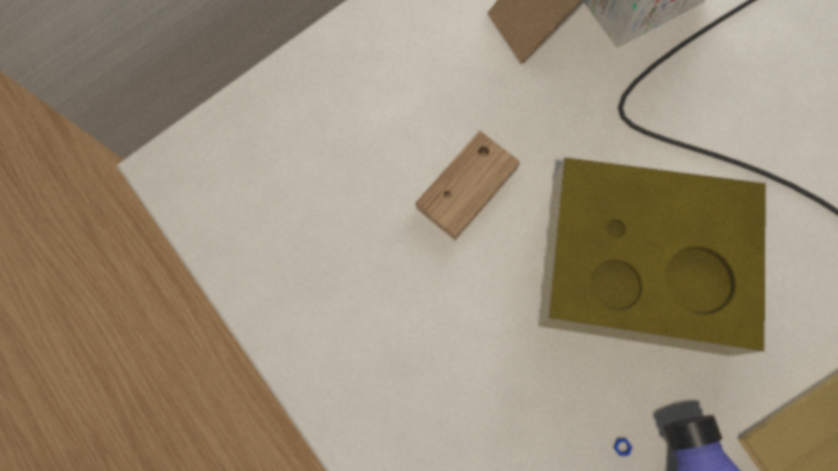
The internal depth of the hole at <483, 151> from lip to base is 1.4 cm.
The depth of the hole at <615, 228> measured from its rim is 0.4 cm.
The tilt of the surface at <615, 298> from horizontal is 0 deg.
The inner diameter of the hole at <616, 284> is 3.0 cm.
